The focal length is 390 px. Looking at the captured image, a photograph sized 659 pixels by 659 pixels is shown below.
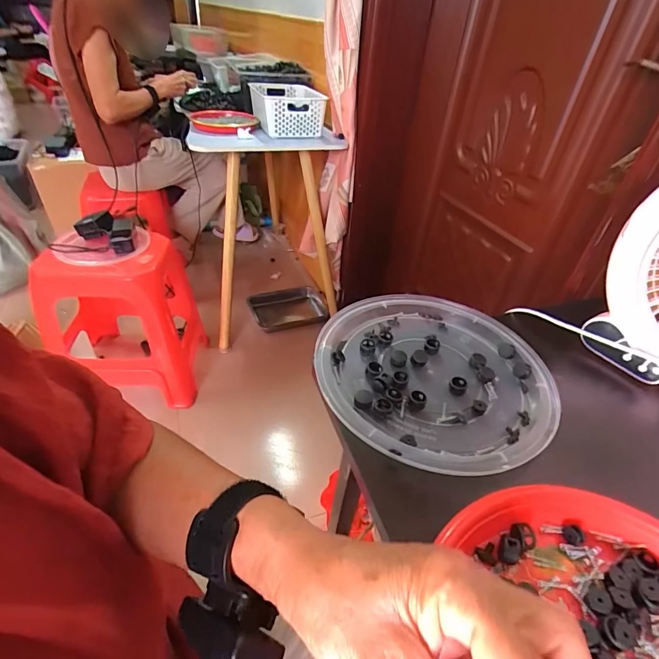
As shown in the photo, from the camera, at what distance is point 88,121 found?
3.896ft

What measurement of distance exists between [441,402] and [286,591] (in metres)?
0.236

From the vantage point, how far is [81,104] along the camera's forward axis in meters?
1.175

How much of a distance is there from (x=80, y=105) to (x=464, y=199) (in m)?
1.185

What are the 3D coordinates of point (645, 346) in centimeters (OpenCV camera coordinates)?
(34.0, 1.8, 41.9)

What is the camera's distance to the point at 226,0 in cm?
201.5

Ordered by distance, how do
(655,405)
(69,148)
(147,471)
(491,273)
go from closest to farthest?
(147,471)
(655,405)
(491,273)
(69,148)

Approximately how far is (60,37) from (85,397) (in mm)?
1320

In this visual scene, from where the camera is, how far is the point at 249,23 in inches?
76.60

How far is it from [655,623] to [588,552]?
0.047 meters

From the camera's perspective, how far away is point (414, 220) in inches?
58.38

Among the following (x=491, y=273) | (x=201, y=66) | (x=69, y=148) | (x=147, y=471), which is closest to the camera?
(x=147, y=471)

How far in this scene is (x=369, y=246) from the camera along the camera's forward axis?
1561mm

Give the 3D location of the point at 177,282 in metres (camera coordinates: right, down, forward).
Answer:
(-0.549, -0.171, 1.406)

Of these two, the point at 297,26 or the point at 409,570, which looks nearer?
the point at 409,570

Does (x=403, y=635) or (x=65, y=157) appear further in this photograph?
(x=65, y=157)

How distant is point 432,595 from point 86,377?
259mm

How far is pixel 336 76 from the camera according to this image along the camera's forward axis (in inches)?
44.71

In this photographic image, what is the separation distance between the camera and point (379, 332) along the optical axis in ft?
1.470

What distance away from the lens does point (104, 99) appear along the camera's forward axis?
3.677 ft

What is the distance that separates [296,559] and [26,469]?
142mm

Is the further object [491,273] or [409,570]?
[491,273]

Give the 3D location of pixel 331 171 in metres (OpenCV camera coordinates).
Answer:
(0.007, -0.533, 1.311)
